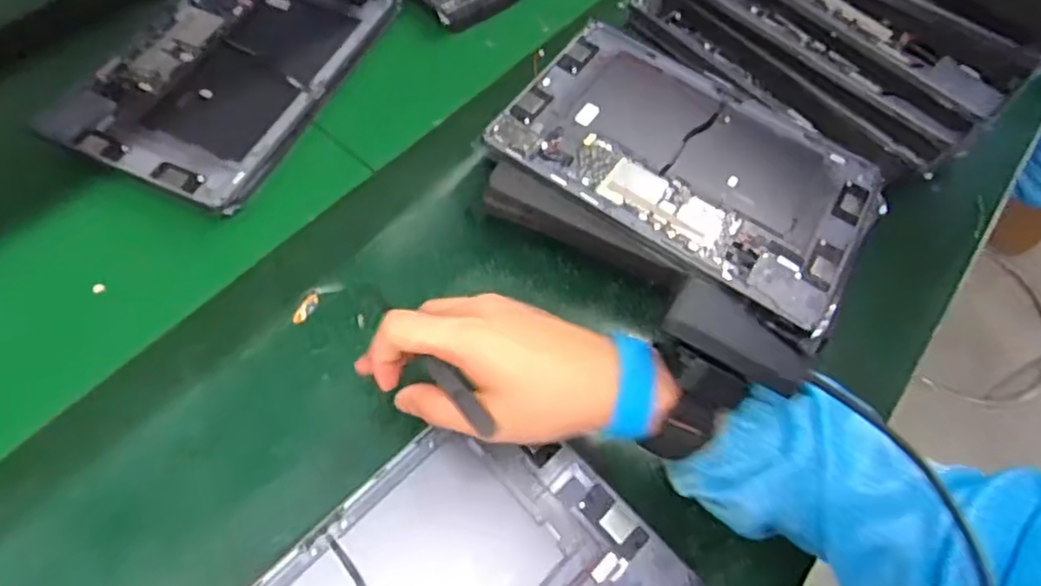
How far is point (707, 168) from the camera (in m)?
0.495
